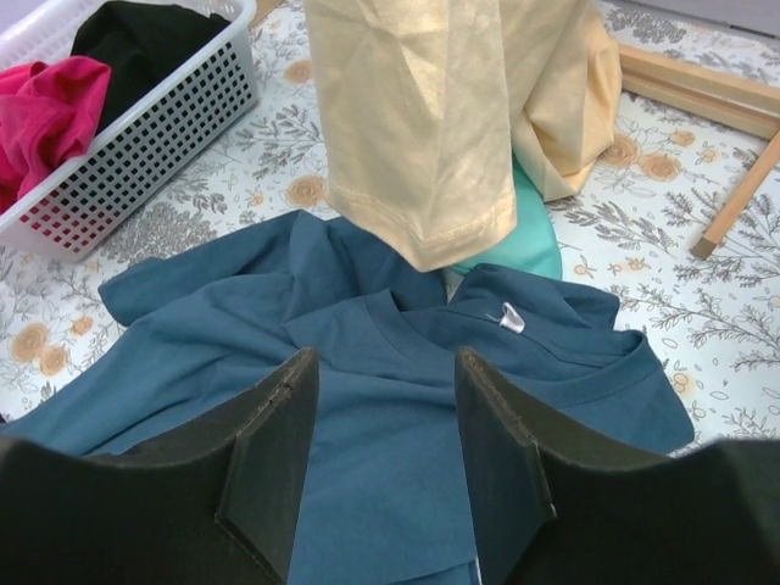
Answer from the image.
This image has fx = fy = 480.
If the cream cloth at [434, 85] is the reference, is the white basket at [63, 218] closer to the camera or farther away?
A: farther
B: closer
A
If the gripper's fingertips can travel only 330 millimetres, is the t-shirt at [217, 313] out of reach?
A: No
B: Yes
A
On screen, must the t-shirt at [217, 313] move down or up to reach the cream cloth at [434, 85]?
A: up
B: down
A
With the white basket at [63, 218] as the goal, is the required motion of the cream cloth at [434, 85] to the left or to the right in the image?
A: left
B: right
A
